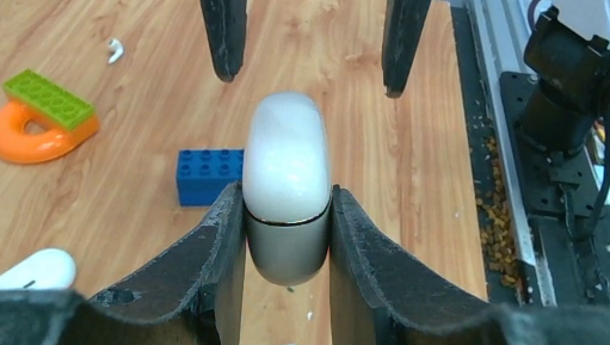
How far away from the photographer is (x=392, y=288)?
8.4 centimetres

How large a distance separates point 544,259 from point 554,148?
0.401ft

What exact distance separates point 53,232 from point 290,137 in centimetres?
36.5

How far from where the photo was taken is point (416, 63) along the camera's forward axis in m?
0.605

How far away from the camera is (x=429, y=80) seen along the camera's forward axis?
587mm

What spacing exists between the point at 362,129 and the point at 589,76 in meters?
0.208

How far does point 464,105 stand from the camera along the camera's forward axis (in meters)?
0.587

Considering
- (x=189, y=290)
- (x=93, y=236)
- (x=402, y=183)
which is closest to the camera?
(x=189, y=290)

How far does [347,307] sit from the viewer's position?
109 millimetres

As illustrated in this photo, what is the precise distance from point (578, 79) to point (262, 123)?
38.5cm

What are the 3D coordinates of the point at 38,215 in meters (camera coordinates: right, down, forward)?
(-0.226, 0.036, 0.436)

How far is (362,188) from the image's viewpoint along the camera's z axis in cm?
48.0

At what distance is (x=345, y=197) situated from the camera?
138 mm

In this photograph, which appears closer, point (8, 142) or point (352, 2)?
point (8, 142)

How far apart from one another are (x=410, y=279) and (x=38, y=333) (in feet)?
0.209

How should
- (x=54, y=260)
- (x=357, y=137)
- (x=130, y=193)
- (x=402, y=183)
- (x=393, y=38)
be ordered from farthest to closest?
(x=357, y=137)
(x=402, y=183)
(x=130, y=193)
(x=54, y=260)
(x=393, y=38)

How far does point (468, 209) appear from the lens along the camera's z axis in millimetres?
472

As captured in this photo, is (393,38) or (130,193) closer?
(393,38)

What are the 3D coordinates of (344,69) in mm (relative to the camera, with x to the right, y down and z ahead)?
(45, -119, 590)

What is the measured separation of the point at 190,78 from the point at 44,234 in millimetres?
226

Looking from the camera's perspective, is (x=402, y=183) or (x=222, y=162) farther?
(x=402, y=183)

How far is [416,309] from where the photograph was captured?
0.072m

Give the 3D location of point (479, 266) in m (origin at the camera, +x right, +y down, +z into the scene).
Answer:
(0.144, 0.077, 0.434)
